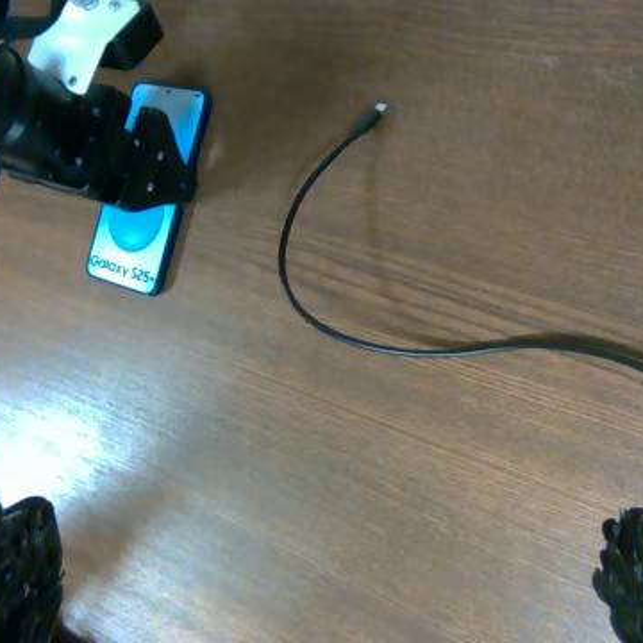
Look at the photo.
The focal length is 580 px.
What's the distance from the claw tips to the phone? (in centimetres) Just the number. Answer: 39.2
